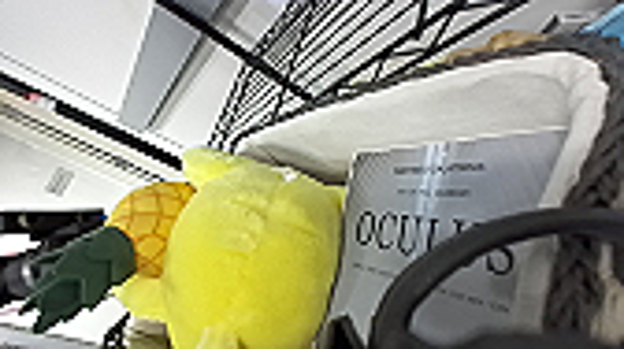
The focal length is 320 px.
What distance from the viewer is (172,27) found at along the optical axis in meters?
0.794

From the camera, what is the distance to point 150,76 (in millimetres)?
1002

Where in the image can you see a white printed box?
(447, 232)

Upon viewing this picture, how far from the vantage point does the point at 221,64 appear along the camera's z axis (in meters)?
0.871

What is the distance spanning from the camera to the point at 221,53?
835 mm

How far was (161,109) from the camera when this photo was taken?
3.802ft

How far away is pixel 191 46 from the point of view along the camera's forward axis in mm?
834
